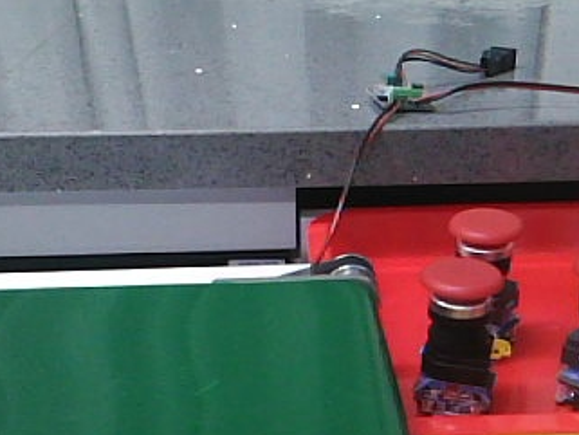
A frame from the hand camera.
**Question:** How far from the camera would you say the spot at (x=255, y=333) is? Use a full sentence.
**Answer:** The z-distance from the camera to the spot at (x=255, y=333) is 37.2 cm.

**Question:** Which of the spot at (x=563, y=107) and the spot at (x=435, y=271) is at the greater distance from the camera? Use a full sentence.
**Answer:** In terms of distance to the camera, between the spot at (x=563, y=107) and the spot at (x=435, y=271) the larger belongs to the spot at (x=563, y=107).

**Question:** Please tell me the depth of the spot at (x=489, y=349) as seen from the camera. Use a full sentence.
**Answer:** The camera sees the spot at (x=489, y=349) at a depth of 40.4 cm.

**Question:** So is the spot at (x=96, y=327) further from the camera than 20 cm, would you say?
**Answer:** yes

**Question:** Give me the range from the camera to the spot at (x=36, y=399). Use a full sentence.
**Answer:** Relative to the camera, the spot at (x=36, y=399) sits at a depth of 33.1 cm.

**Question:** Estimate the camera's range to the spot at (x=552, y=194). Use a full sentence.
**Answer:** The camera is separated from the spot at (x=552, y=194) by 58.3 cm.

